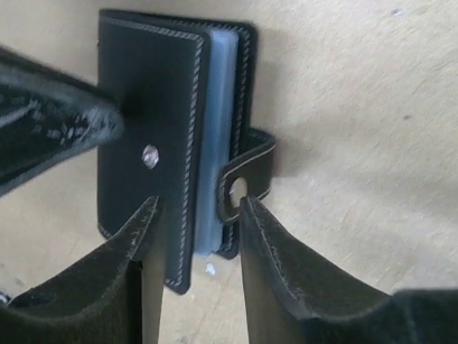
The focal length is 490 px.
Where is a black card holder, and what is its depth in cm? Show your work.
Location: (153, 46)
Opposite edges: (184, 291), (186, 18)
Apparent size = sqrt((186 - 184)^2 + (291 - 18)^2) = 273 px
True size: about 10.8 cm
Distance = focal length * true size / apparent size = 490 * 10.8 / 273 = 19.4 cm
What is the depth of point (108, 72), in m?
0.205
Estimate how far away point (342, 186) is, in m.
0.187
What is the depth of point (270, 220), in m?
0.120
